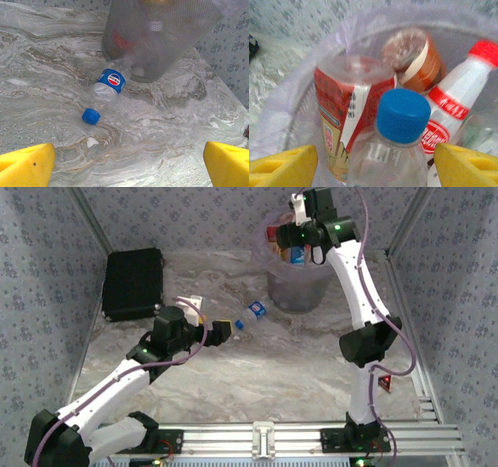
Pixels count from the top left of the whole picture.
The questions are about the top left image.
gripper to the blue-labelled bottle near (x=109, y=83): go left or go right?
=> Left
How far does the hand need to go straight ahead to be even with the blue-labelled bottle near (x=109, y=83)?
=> About 8.2 in
